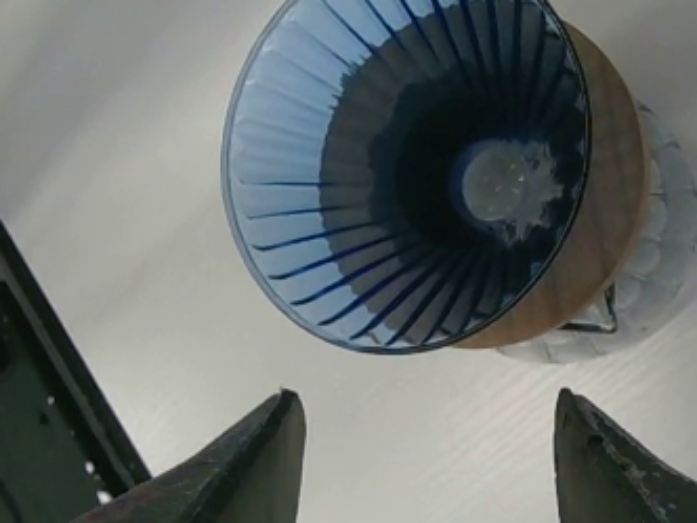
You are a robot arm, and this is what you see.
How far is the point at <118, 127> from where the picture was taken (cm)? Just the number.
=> 45.3
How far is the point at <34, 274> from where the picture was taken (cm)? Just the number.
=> 47.9
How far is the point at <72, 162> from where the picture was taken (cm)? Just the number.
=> 46.9
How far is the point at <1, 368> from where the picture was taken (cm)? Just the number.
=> 47.9
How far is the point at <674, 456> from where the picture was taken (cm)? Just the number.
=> 30.2
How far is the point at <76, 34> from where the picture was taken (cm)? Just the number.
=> 47.1
